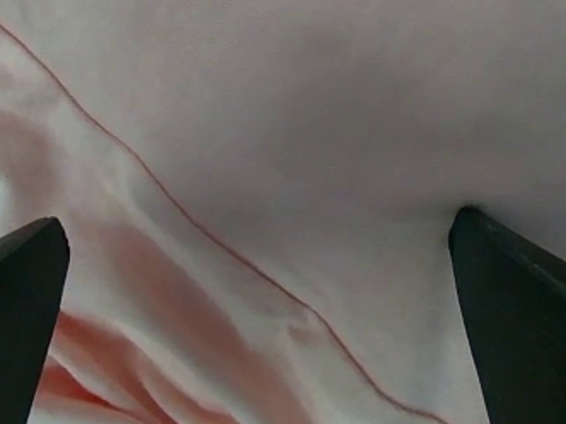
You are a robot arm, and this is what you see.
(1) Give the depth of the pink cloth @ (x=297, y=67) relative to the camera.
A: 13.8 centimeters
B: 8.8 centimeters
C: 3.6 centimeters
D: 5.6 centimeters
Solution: A: 13.8 centimeters
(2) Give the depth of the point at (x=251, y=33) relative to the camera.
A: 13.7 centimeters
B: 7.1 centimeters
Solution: A: 13.7 centimeters
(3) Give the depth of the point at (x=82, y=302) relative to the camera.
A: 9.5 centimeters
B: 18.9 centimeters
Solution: B: 18.9 centimeters
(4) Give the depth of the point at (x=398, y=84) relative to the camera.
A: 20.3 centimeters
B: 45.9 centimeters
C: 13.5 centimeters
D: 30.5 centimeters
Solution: C: 13.5 centimeters
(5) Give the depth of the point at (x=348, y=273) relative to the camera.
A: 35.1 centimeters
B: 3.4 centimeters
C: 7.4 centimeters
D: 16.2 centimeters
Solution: D: 16.2 centimeters
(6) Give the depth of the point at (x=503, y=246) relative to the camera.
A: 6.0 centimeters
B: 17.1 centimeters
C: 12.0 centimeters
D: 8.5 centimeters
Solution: C: 12.0 centimeters
